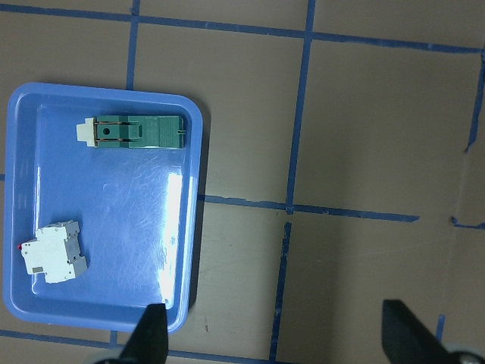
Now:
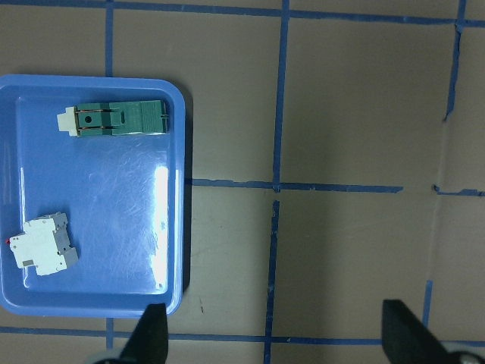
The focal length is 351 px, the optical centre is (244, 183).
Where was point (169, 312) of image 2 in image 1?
[173, 329]
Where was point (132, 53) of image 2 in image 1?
[153, 68]
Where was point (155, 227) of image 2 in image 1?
[165, 242]
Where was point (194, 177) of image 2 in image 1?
[207, 193]
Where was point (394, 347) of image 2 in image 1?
on the gripper
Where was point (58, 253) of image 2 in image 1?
[68, 262]
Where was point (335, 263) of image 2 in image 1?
[345, 290]
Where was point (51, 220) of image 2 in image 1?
[63, 228]
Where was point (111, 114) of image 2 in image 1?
[130, 127]
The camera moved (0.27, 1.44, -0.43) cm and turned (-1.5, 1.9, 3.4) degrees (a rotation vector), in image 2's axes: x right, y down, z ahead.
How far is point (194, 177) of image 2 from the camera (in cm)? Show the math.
Match in image 1: (207, 193)
Lens distortion: small
Corrected for the turn = (207, 193) rotated by (1.5, -1.9, -3.4) degrees = (196, 186)
Disparity in y = 186 − 177 = 9 px, too small to triangulate
Estimated depth ≈ 50.4 cm
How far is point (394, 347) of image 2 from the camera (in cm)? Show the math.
Match in image 1: it moves with the camera, so can't triangulate
Estimated depth ≈ 13.4 cm
